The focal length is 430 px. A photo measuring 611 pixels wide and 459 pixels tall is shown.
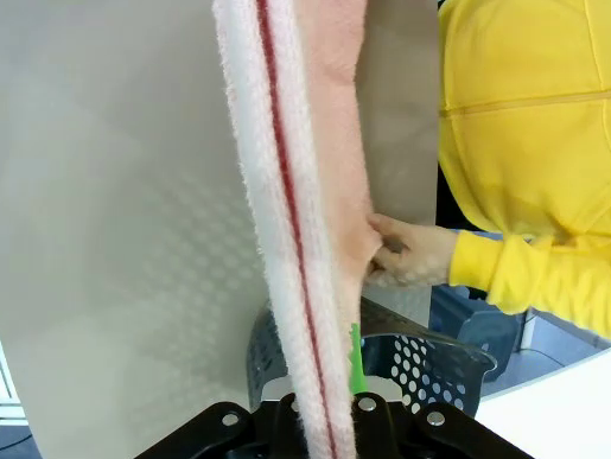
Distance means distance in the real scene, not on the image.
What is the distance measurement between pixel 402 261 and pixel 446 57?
29.1 cm

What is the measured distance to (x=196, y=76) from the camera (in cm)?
45.7

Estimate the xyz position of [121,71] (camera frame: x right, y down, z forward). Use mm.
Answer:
(-206, -178, 431)

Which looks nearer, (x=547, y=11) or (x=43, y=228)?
(x=547, y=11)

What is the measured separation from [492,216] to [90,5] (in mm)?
579

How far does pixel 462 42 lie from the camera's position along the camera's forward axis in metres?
0.50

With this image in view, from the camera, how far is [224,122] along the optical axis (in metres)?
0.48

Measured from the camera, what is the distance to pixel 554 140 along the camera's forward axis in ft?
1.30

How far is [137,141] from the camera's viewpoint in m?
0.45

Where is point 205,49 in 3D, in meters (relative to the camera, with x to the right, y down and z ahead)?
(-0.114, -0.206, 0.453)

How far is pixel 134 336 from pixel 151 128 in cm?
25.1

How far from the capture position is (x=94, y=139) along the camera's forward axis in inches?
17.23

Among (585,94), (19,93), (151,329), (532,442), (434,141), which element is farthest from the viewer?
(532,442)

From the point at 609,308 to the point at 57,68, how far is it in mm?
675

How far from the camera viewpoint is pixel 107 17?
0.41 meters

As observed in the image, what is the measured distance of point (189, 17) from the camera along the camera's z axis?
0.44m

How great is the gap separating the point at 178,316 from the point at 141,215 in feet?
0.43

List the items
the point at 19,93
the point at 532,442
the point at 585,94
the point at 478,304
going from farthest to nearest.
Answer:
the point at 478,304 > the point at 532,442 > the point at 19,93 > the point at 585,94

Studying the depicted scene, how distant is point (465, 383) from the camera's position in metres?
0.41

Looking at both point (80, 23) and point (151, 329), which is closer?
point (80, 23)

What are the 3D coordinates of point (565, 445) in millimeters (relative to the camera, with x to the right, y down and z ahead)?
(648, 535, 837)

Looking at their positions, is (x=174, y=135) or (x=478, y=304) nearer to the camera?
(x=174, y=135)

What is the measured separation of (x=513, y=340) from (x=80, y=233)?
134.3 centimetres
